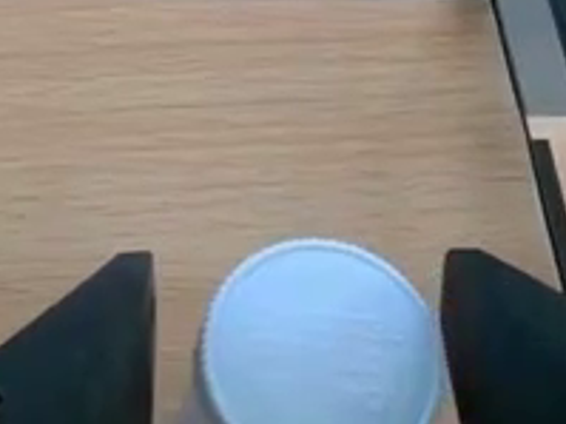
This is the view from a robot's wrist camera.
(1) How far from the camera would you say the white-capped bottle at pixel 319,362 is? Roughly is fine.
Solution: 94 mm
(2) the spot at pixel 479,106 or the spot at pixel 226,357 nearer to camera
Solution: the spot at pixel 226,357
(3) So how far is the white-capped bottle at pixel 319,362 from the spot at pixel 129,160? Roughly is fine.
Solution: 86 mm
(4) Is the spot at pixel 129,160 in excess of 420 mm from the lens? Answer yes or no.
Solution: no
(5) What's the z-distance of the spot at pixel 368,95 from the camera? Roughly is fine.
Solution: 187 mm
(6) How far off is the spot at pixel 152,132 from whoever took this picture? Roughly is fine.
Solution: 173 mm
